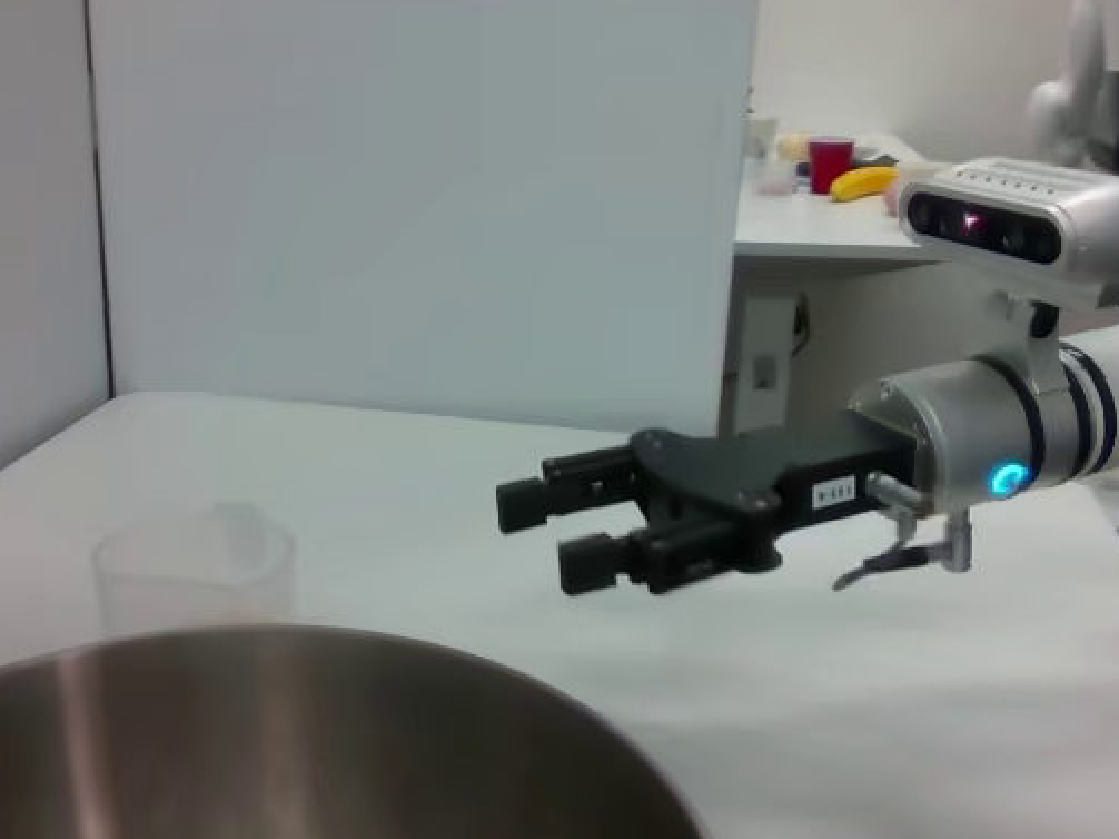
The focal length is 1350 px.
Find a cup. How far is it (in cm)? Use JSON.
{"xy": [199, 568], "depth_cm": 49.6}
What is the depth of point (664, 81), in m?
0.780
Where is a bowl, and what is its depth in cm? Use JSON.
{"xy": [234, 793], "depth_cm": 39.0}
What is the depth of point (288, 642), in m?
0.398
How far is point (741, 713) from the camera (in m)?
0.529
